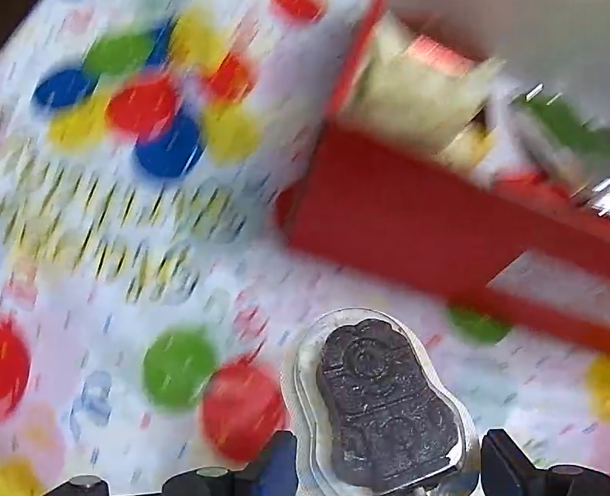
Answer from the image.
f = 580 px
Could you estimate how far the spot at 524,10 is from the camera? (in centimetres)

36.1 cm

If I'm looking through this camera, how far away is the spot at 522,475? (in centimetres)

10.5 cm

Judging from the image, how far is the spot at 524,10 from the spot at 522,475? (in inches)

13.8 in

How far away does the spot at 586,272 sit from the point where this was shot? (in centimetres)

24.3 cm

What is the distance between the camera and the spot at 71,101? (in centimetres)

32.9 cm

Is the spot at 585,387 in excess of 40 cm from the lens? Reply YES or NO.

NO

